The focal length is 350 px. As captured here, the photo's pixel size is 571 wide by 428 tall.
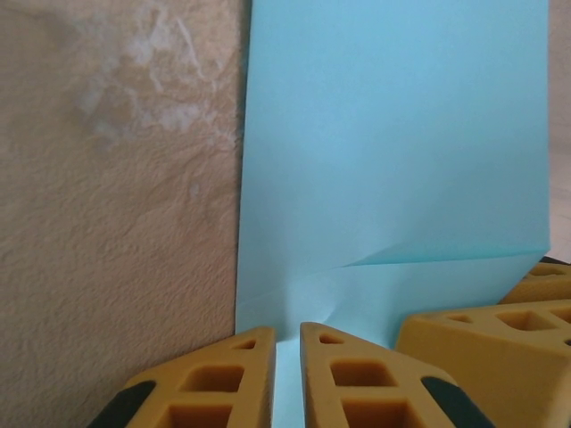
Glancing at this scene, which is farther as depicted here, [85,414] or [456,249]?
[456,249]

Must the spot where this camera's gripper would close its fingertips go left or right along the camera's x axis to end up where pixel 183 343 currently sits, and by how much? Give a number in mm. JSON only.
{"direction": "left", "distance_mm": 22}

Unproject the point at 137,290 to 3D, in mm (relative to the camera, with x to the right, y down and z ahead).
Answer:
(-27, 14, 64)

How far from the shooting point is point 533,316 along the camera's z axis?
89 mm

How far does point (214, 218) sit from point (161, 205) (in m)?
0.011

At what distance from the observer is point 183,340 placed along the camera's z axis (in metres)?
0.075

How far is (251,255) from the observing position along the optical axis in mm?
79

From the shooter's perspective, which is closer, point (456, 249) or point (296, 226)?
point (296, 226)

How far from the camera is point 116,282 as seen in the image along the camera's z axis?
0.199ft

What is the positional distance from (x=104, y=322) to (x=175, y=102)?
4.1 cm

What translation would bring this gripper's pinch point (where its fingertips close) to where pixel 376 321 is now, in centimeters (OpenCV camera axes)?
(3.0, 0.1, 1.9)

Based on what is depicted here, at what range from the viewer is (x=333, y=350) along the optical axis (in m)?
0.074

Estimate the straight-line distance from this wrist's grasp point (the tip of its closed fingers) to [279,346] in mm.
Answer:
4

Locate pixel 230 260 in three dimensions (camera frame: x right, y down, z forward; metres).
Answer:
(-0.011, 0.011, 0.075)

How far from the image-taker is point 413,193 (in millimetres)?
111

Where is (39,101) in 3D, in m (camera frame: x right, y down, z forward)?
(-0.032, -0.015, 0.045)

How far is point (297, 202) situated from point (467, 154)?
7.4 centimetres

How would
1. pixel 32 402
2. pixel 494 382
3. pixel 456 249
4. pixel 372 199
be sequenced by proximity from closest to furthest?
pixel 32 402 < pixel 494 382 < pixel 372 199 < pixel 456 249

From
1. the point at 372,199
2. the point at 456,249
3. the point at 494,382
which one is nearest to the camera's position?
the point at 494,382

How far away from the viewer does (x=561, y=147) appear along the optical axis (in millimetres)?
210

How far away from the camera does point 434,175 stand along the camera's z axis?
0.114 metres

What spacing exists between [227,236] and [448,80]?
0.081 meters

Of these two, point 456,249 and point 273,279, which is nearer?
point 273,279

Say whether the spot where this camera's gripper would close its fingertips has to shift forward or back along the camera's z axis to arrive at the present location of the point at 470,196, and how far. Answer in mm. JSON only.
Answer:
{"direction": "forward", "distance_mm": 33}

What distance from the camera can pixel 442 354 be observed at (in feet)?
0.293

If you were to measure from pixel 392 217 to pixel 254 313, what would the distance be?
0.169 ft

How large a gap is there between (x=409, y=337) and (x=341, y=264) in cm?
2.8
